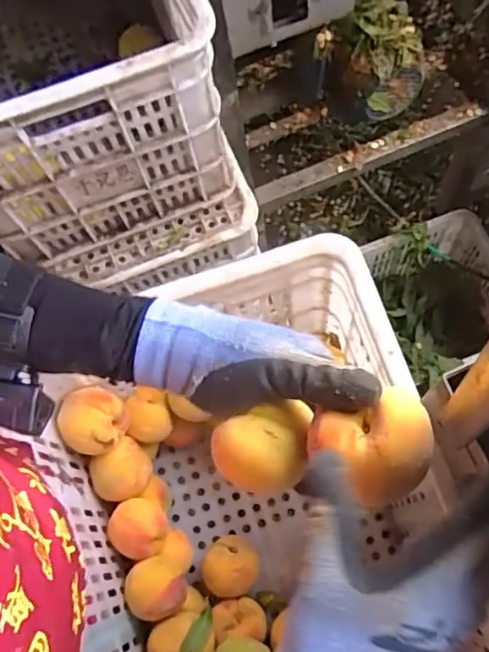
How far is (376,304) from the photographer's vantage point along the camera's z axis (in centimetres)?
48.2

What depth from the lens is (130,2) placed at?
1.069m

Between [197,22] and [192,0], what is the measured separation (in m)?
0.023

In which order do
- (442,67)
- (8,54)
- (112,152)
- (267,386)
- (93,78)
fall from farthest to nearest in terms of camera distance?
1. (442,67)
2. (8,54)
3. (112,152)
4. (93,78)
5. (267,386)

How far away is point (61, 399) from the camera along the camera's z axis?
0.590m

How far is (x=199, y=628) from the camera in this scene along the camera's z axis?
1.764ft

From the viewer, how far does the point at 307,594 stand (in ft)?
0.790

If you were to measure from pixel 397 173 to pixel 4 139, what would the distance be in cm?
130.9

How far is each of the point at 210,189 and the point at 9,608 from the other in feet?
2.263

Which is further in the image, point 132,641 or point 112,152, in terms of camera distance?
point 112,152

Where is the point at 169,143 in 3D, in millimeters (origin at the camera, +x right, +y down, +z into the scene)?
(-87, -217, 730)

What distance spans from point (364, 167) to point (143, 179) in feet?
1.982

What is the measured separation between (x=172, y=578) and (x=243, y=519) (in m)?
0.134

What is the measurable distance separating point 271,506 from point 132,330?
403mm

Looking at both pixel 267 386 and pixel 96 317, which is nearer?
pixel 267 386

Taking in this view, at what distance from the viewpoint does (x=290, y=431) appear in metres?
0.341

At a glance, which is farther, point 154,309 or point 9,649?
point 154,309

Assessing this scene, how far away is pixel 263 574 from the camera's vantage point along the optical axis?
640mm

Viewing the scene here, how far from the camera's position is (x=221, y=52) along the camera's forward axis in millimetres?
801

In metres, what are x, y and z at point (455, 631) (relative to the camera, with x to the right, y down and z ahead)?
(0.097, 0.140, 0.224)

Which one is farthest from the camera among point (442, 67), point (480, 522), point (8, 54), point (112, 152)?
point (442, 67)

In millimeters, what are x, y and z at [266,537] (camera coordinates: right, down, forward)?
(31, 275, 666)

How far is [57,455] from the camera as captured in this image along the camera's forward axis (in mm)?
564
